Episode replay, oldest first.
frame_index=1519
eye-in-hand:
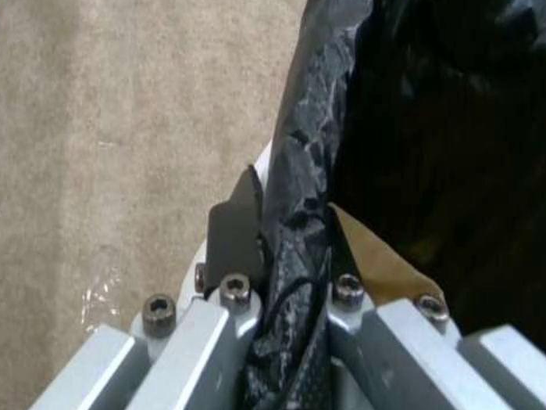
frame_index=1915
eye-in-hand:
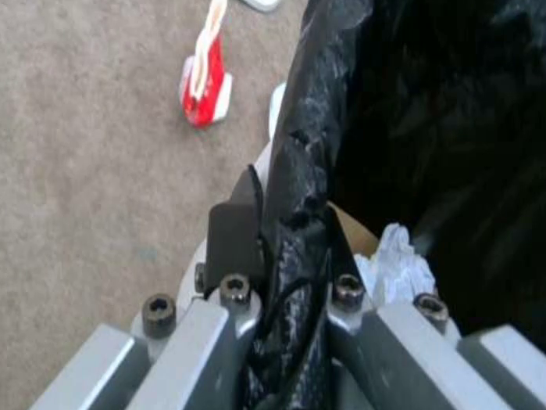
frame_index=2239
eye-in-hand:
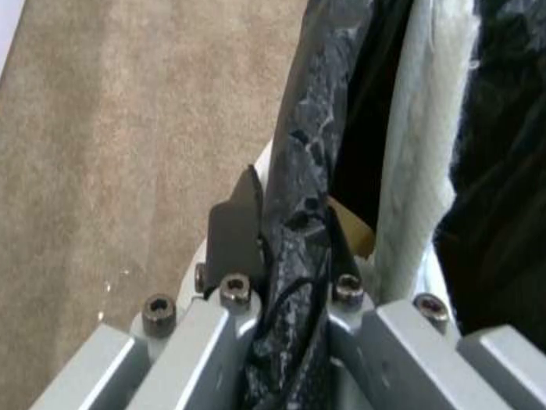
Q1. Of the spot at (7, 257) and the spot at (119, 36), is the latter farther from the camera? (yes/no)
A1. yes

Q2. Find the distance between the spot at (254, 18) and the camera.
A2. 707 millimeters

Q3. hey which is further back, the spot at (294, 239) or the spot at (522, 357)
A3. the spot at (294, 239)

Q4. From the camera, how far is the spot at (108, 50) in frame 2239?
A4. 598 millimeters

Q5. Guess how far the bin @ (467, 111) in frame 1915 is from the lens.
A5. 192 millimeters

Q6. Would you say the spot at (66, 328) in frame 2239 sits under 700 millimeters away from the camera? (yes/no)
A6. yes

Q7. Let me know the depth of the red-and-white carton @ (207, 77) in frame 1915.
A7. 491 millimeters

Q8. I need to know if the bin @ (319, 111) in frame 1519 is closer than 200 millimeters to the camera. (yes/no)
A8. yes

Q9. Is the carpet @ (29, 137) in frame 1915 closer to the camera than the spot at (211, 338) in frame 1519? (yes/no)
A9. no

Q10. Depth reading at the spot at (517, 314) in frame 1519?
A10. 221 millimeters

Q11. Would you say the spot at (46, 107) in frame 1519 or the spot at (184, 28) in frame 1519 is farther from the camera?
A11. the spot at (184, 28) in frame 1519

